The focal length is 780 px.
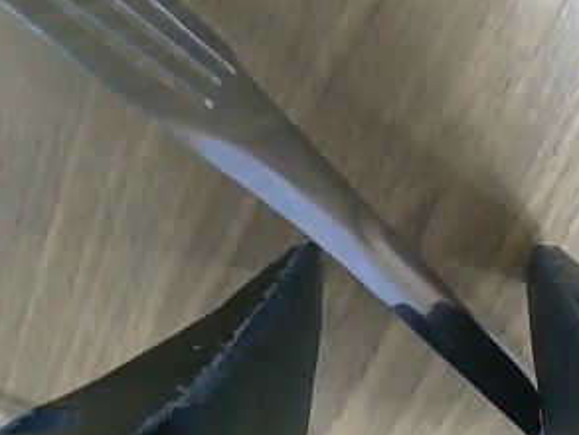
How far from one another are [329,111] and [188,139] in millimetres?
26

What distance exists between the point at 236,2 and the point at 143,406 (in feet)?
0.279

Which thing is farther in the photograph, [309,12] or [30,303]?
[30,303]

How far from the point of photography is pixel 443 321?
0.453ft

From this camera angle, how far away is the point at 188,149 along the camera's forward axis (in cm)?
14.6

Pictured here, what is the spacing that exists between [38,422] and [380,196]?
0.084 meters

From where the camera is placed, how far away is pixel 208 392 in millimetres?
80

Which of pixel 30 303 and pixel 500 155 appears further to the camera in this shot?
pixel 30 303

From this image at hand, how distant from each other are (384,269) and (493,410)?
38 millimetres

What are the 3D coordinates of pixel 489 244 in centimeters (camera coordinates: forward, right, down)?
(14.3, 3.8, 0.5)

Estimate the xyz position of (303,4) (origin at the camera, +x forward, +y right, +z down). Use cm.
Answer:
(13.8, 0.3, -3.7)

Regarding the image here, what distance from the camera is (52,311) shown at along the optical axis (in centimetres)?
15.9

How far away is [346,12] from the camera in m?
0.137

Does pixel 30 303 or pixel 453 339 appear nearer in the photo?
pixel 453 339

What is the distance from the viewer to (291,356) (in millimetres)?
119

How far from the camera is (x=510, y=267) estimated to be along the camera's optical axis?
0.144 m

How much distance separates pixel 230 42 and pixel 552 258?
0.222 feet

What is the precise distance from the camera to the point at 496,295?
14.5cm

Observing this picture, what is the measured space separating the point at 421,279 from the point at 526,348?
0.027m

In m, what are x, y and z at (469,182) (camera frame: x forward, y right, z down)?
(0.141, 0.033, -0.006)

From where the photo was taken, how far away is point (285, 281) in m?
0.121
